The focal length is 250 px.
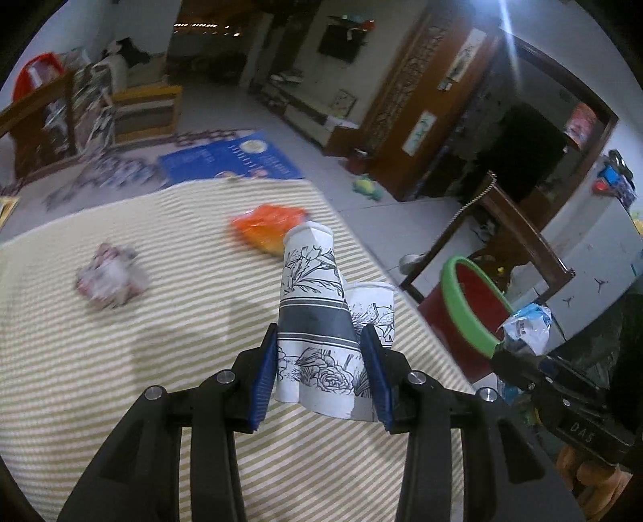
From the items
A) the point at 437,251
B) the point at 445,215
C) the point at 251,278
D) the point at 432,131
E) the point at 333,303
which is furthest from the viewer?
the point at 445,215

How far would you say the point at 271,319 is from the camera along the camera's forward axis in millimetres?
275

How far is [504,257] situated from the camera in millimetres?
594

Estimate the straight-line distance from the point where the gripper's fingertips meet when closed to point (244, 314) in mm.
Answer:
161

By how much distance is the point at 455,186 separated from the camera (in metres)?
3.076

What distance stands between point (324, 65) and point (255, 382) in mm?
3618

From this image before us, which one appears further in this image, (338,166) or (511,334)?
(338,166)

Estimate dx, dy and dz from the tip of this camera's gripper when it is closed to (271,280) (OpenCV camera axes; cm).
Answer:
(-6.3, -2.3, 17.8)

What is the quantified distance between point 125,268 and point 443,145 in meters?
2.533

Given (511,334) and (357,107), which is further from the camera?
(357,107)

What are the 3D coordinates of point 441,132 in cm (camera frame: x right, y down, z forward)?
(108.8, -126.5, 180.8)

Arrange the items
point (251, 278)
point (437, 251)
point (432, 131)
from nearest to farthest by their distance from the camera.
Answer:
point (251, 278) < point (437, 251) < point (432, 131)

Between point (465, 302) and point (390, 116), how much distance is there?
2.395 meters

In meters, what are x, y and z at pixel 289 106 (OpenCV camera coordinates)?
(-0.415, -2.095, 2.625)

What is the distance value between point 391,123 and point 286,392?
2602 millimetres

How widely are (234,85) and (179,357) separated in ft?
16.436

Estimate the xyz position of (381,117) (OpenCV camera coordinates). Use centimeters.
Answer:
(61.3, -157.7, 212.9)

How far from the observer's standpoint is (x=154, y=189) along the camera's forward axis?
13.00 inches

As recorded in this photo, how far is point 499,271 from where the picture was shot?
2.015ft

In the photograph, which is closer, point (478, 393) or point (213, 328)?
point (478, 393)

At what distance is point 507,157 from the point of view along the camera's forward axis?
8.876 feet

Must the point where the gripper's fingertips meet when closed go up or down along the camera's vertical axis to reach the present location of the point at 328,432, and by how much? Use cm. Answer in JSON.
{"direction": "down", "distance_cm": 13.2}

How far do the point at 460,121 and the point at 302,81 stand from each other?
232.6cm

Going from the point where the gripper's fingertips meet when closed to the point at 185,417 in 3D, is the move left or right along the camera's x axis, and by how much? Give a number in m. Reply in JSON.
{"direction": "left", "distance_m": 0.045}

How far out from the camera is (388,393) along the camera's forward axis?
7.2cm

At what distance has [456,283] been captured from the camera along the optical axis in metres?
0.358

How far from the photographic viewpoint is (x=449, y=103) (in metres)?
1.591
